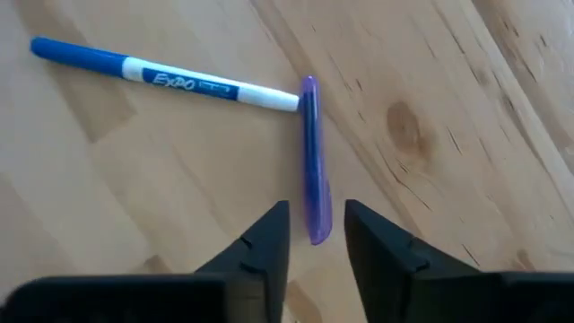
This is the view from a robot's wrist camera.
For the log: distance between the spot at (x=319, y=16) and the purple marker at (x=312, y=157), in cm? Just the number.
7.4
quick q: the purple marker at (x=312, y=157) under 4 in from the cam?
No.
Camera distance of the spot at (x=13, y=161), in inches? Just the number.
6.2
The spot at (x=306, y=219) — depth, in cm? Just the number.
16.2
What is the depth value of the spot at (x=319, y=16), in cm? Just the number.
15.2
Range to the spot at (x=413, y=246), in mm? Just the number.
69
